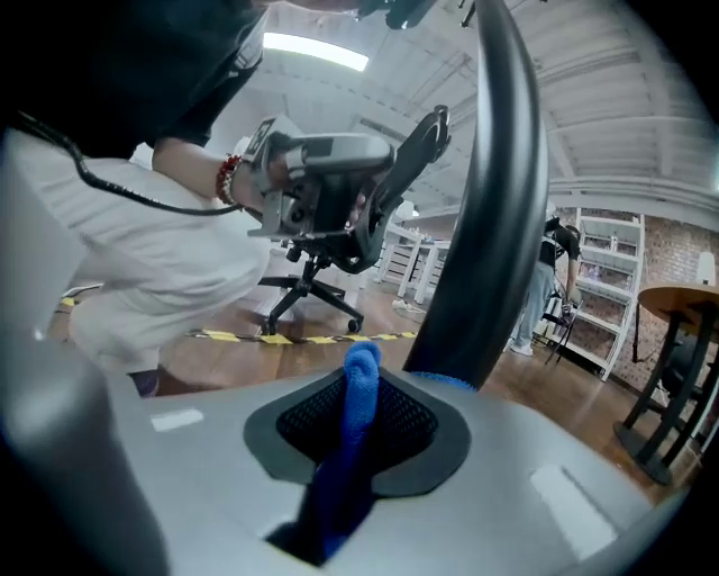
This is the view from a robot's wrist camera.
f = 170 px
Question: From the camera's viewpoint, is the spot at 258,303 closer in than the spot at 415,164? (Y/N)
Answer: N

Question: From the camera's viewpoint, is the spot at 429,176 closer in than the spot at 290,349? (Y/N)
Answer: N

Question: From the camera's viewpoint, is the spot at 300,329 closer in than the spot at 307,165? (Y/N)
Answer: N

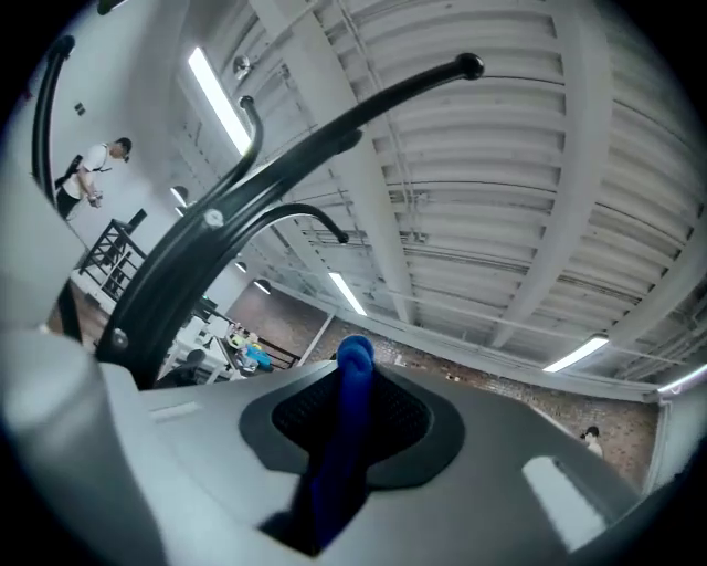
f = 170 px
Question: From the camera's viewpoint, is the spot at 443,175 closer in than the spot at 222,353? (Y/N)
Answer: Y

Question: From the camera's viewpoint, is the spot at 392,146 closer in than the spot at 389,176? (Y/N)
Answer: Y

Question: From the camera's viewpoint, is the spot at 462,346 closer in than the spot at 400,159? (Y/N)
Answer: N

